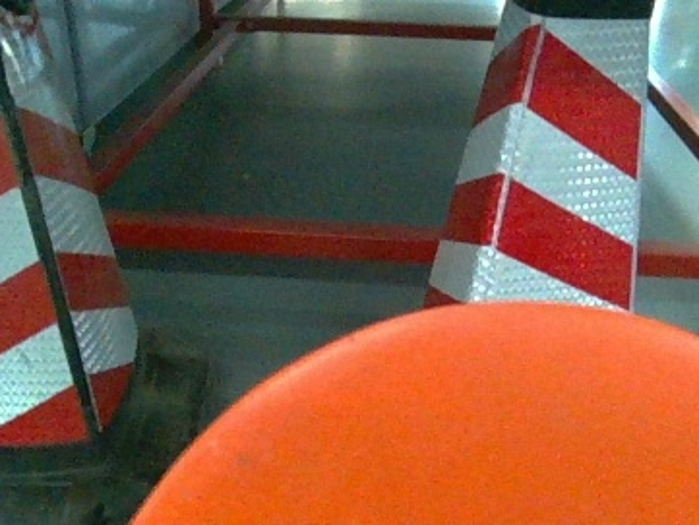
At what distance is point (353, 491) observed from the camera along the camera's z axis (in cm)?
6.9

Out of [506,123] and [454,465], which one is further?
[506,123]

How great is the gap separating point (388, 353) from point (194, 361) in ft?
3.034

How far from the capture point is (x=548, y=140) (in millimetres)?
687

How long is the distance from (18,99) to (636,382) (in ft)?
2.206

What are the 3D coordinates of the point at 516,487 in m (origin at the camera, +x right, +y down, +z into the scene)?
(0.015, 0.020, 0.068)

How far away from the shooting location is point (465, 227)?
782mm

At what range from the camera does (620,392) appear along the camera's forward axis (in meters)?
0.076

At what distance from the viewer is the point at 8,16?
650 mm

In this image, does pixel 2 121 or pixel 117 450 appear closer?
pixel 2 121

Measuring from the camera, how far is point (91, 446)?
2.557 ft

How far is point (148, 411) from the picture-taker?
0.875m

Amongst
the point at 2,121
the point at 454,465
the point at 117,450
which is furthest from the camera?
the point at 117,450

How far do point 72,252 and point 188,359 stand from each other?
0.907ft

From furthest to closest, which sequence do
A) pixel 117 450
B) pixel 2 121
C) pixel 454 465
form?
pixel 117 450 > pixel 2 121 > pixel 454 465

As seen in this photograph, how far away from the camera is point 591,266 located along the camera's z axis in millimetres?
735

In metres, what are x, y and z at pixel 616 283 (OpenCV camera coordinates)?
(0.256, 0.021, 0.746)

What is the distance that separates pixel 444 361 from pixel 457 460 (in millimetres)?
12

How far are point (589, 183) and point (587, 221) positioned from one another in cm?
3.7

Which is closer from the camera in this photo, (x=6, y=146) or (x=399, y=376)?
(x=399, y=376)

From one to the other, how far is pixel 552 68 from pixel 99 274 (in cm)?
48.2

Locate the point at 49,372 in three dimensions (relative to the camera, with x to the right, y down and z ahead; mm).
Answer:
(-286, 106, 741)

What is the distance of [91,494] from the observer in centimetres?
77.0
